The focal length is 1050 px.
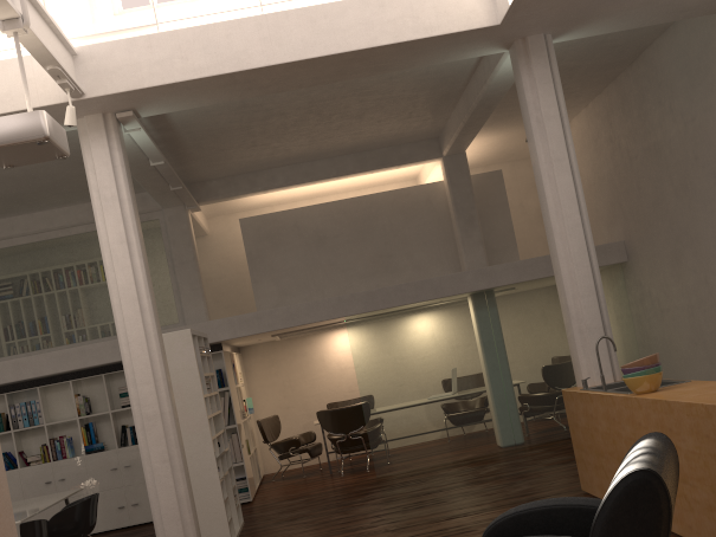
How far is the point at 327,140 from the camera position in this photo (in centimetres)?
1627

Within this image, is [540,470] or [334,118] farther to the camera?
[334,118]

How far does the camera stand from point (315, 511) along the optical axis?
14.3 metres

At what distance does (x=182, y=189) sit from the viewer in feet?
51.8

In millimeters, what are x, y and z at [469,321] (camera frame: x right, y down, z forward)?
(1816, 861, 17070)

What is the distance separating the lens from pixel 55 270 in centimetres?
1751

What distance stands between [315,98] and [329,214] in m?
4.72

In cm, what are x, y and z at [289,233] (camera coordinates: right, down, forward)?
(-118, -59, 1812)

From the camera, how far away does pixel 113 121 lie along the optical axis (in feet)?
36.8

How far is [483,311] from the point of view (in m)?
17.1

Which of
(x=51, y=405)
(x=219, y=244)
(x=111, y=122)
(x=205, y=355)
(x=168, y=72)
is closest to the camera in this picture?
(x=168, y=72)

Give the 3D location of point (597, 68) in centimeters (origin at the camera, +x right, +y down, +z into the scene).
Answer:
(339, -284, 1502)

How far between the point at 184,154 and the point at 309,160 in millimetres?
2823

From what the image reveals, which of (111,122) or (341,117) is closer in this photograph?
(111,122)

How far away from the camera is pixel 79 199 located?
17046mm

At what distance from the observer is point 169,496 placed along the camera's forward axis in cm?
1080

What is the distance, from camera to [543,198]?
37.7ft

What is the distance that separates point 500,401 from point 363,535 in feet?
19.3

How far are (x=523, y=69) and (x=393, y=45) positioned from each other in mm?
1586

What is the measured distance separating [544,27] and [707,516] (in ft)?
18.6

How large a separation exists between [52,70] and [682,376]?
10.1 meters

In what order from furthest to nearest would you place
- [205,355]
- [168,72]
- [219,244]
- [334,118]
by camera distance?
[219,244] > [334,118] > [205,355] > [168,72]

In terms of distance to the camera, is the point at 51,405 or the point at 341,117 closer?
the point at 341,117
